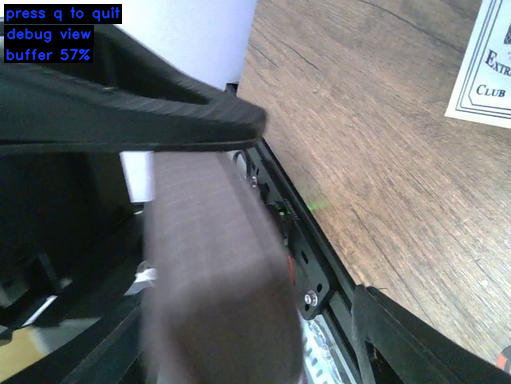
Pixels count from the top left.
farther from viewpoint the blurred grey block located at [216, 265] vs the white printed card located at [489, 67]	The white printed card
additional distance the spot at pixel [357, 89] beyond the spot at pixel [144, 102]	18.1 cm
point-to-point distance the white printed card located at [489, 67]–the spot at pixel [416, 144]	6.6 cm
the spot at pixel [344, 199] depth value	27.5 cm
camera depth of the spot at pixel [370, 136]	24.3 cm
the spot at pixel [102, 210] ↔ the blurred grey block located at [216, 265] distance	11.0 cm
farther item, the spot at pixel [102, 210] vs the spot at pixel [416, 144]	The spot at pixel [416, 144]
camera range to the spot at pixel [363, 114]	25.0 cm
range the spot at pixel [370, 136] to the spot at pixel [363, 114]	2.1 cm
